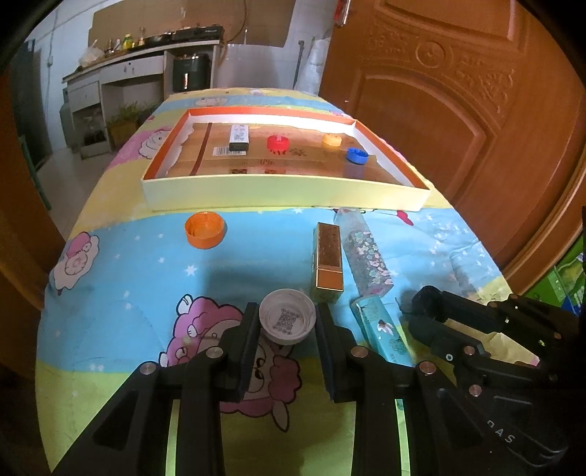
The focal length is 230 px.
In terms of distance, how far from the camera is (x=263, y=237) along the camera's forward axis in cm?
17.7

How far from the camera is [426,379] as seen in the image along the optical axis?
5.8cm

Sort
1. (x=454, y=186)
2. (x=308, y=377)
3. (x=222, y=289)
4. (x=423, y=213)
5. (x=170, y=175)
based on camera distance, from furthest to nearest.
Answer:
(x=454, y=186)
(x=423, y=213)
(x=170, y=175)
(x=222, y=289)
(x=308, y=377)

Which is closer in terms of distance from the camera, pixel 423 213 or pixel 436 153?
pixel 423 213

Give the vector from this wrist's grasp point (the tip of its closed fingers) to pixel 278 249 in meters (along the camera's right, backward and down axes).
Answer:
(-0.008, -0.041, -0.035)

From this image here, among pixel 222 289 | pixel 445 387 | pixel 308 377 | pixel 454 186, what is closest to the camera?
pixel 445 387

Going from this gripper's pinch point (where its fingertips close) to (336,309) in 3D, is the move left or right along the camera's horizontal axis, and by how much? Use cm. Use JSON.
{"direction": "right", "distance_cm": 3.1}

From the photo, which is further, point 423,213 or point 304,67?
point 304,67

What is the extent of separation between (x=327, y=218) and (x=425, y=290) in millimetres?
107

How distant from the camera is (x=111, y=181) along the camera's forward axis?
199 millimetres

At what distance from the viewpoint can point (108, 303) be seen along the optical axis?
4.51 inches

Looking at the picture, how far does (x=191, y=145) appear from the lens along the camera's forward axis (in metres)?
0.26

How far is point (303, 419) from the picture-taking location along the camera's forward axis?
0.10 metres

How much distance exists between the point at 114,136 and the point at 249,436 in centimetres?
189.0

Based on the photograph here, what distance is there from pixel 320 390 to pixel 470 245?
267mm

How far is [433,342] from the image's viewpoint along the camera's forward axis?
111 millimetres

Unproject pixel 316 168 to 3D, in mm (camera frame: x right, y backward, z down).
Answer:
(32, -251, -96)

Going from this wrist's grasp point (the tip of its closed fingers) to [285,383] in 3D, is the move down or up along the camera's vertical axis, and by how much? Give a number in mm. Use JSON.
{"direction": "down", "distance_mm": 40}

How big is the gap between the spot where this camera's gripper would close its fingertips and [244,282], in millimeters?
38

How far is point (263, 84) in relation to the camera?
155.5cm

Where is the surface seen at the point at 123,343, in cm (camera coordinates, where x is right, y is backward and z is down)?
(-10.1, -10.2, 5.7)

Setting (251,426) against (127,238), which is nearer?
(251,426)

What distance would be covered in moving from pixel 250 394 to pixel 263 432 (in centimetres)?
2.4

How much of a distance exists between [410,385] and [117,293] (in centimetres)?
17.4

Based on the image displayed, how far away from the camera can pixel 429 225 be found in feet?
0.78

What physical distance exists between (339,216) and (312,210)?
2.6cm

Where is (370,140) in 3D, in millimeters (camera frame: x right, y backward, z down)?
(135, -327, -184)
